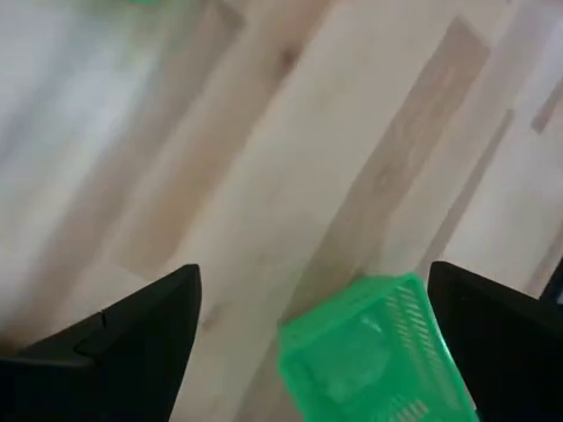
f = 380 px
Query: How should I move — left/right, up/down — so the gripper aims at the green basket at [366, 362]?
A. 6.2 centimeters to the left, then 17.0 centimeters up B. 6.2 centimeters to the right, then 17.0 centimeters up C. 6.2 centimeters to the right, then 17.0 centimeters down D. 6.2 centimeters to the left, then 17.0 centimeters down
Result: C.
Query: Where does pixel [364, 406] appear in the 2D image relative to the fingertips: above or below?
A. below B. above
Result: A.
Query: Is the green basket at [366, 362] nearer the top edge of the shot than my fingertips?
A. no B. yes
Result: A.
